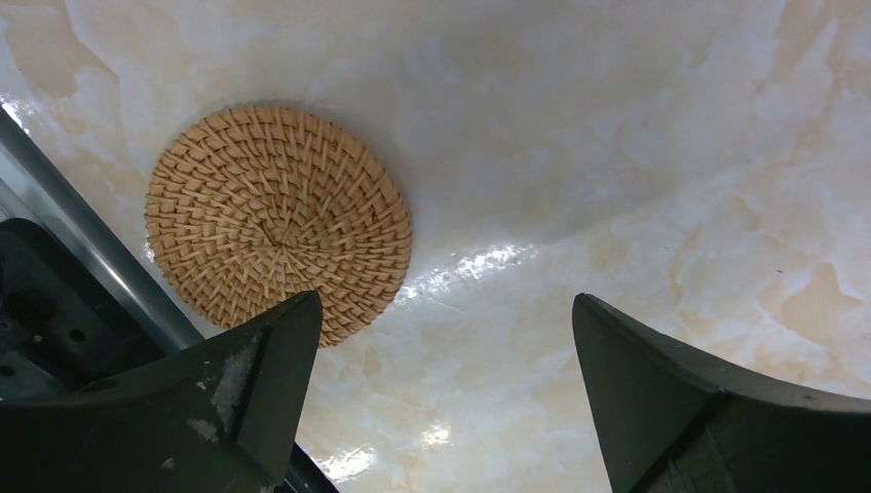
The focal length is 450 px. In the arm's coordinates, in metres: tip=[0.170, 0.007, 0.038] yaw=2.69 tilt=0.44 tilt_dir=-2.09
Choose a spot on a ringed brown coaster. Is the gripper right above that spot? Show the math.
Ringed brown coaster: at (276, 215)
Where the gripper would land: (440, 264)
Offset right in the image ≈ -0.059 m
Offset up in the image ≈ 0.024 m
Image right, in the arm's axes = (cos(yaw), sin(yaw)) = (cos(2.69), sin(2.69)) = (-0.900, 0.436)
Image up, in the arm's axes = (-sin(yaw), cos(yaw)) = (-0.436, -0.900)
Move = offset right × image right + offset up × image up = -0.059 × (-0.900, 0.436) + 0.024 × (-0.436, -0.900) = (0.043, -0.047) m
Target = tip + move = (0.170, 0.007) + (0.043, -0.047) = (0.213, -0.040) m
Length of the move = √(0.043² + (-0.047)²) = 0.064 m
Lined up (within 0.02 m)? 0.064 ≥ 0.02, so no
